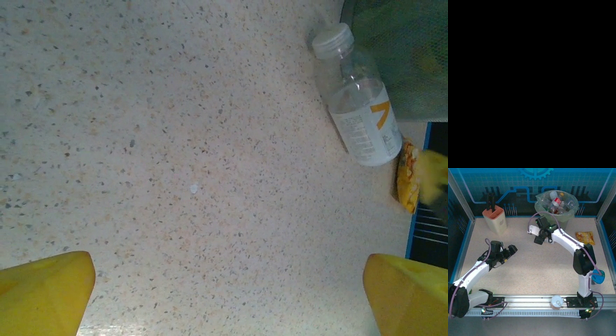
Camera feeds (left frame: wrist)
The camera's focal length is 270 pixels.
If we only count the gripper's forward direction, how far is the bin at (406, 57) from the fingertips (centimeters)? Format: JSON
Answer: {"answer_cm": 27.6}
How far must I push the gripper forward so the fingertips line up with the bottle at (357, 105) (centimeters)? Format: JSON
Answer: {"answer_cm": 24.6}
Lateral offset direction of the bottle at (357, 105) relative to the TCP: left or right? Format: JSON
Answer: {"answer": "right"}
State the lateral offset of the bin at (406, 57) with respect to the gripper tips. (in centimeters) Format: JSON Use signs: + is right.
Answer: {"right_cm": 20.7}
